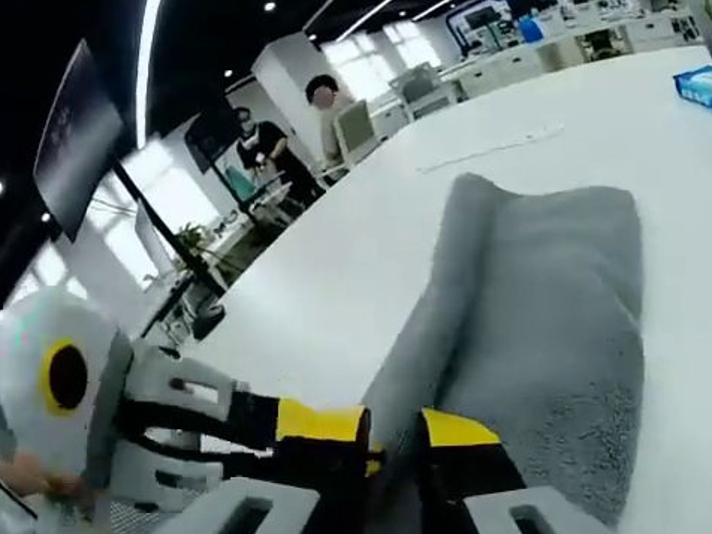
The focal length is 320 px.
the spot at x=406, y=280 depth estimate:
0.320m.
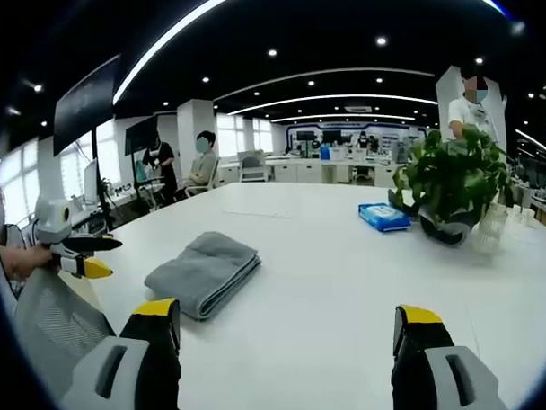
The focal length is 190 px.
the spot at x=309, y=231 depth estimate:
0.511m.
